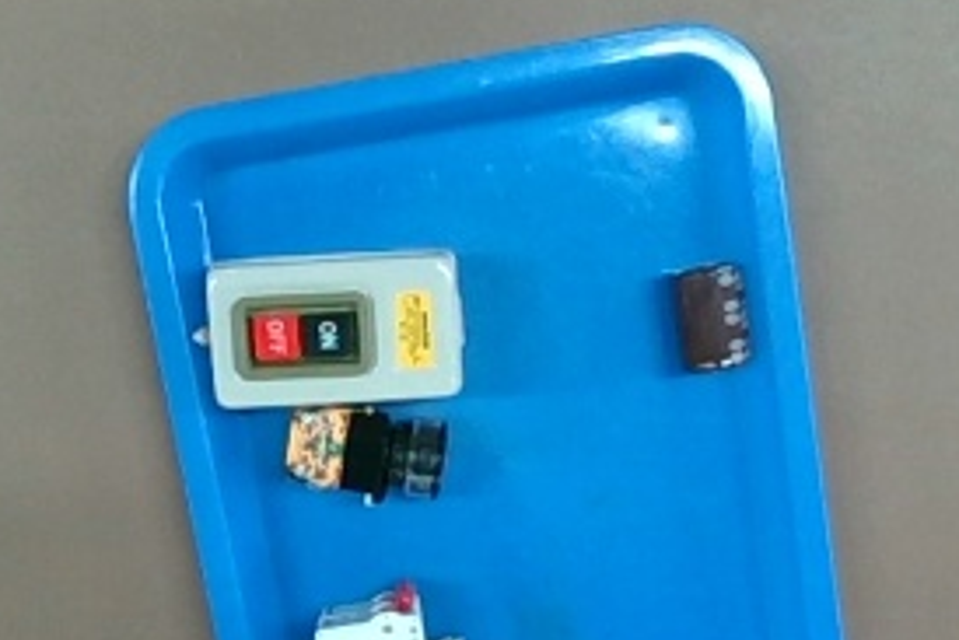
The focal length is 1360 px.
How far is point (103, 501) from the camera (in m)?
0.602
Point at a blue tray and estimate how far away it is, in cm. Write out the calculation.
Pixel: (624, 547)
Edges: (190, 503), (811, 397)
Span in the image = √((811 - 190)² + (503 - 397)²) = 630 px
Real span ≈ 26.6 cm
Depth = focal length · real span / span in the image = 1360 · 26.6 / 630 = 57.4 cm
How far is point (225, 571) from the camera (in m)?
0.577
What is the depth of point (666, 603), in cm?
61.2
